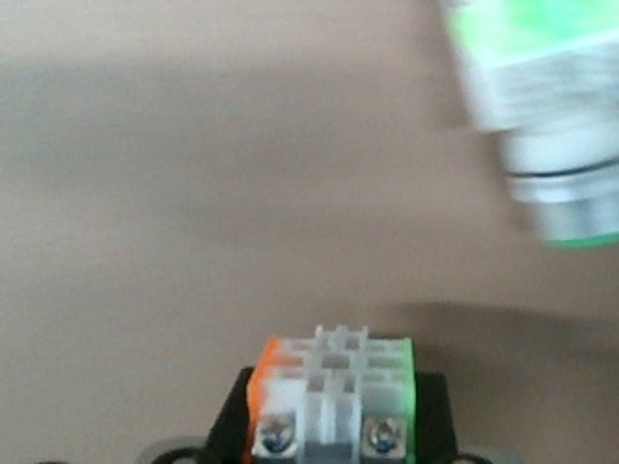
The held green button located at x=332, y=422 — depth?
Approx. 121 mm
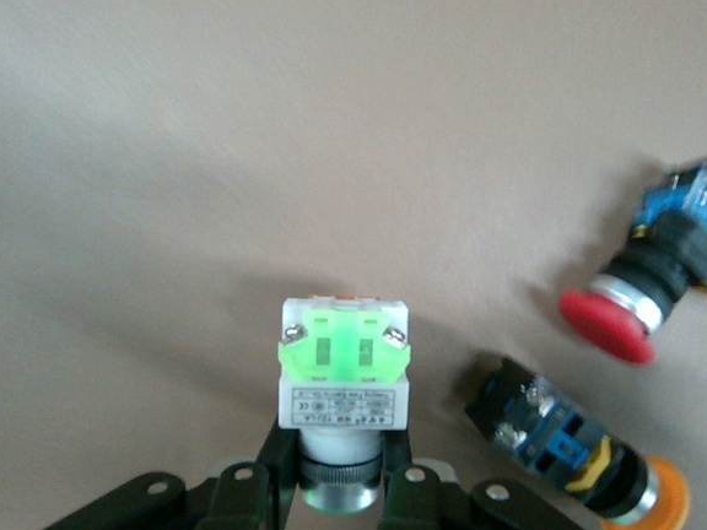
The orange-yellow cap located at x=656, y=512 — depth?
Approx. 168 mm
